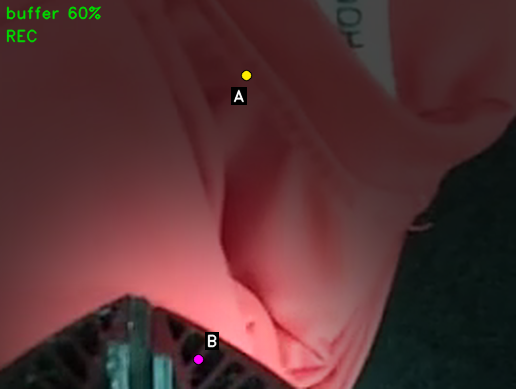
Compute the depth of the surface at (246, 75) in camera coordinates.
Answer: ~4.9 inches
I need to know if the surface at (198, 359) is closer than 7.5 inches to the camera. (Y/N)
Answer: Y
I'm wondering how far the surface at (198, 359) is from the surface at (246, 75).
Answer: ~1.6 inches
